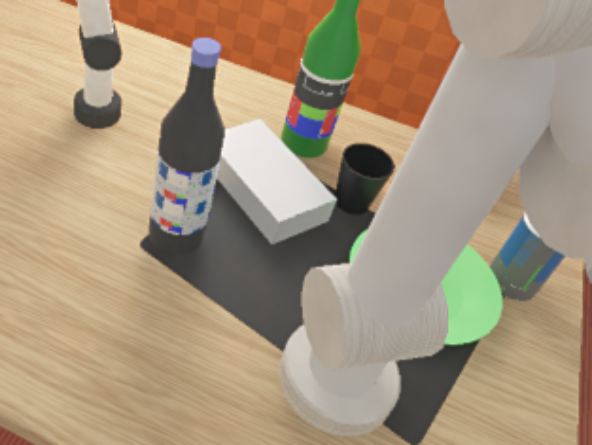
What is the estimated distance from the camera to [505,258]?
38.02 inches

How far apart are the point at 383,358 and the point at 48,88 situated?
0.691 meters

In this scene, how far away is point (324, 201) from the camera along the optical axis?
0.972m

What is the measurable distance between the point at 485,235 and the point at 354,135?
0.252 m

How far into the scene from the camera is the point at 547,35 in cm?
41.9

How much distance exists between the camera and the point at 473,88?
49.3cm

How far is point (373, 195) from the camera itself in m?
1.006

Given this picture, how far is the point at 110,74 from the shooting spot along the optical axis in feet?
3.246

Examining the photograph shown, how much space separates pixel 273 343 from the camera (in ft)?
2.813

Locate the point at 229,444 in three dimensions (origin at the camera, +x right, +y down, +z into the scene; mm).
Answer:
(-73, 234, 763)

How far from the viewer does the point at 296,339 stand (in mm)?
827

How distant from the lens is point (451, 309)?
0.954m

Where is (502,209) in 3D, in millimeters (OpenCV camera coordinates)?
(302, -23, 1118)

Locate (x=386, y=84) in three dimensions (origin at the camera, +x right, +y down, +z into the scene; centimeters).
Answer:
(17.9, -28.0, 144.6)

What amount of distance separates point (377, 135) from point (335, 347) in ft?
1.809
